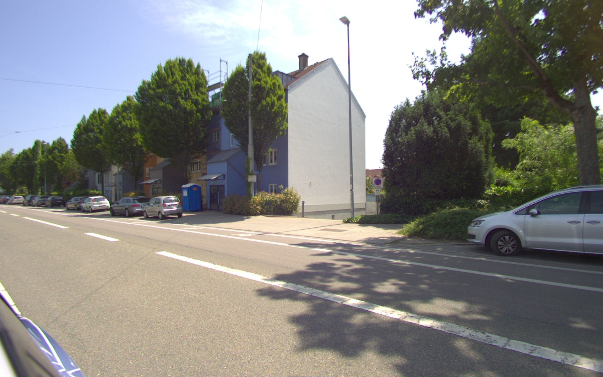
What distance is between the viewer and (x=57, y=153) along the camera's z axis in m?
54.0

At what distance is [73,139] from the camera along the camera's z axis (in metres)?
41.8

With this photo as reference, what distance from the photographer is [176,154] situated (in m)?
27.0

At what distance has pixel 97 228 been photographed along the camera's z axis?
13999 millimetres

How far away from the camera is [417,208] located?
15.5m

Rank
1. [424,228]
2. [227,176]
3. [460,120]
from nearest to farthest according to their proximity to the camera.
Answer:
[424,228]
[460,120]
[227,176]

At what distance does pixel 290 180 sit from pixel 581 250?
18.4 meters

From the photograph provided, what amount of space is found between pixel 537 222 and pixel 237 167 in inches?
830

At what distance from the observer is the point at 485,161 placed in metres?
14.4

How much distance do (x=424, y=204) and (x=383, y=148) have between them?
330cm

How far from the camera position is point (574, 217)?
6879 mm

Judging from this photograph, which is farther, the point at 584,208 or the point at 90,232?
the point at 90,232

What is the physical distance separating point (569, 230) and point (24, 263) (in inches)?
468

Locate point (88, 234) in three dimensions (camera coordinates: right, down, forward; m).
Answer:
(-7.69, 1.69, 11.58)

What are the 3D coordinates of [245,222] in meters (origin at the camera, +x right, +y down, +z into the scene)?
(-2.91, 1.97, 17.87)

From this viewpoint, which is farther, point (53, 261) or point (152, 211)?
point (152, 211)

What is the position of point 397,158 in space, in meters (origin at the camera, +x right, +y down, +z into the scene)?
(4.93, -1.38, 15.35)

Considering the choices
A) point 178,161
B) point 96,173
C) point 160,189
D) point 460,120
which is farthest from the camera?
point 96,173

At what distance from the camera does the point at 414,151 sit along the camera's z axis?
1486cm

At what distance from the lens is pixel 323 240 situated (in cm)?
1088

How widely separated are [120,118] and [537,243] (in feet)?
136

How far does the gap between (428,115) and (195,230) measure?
1228 centimetres

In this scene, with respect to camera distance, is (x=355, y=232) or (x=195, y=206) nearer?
(x=355, y=232)
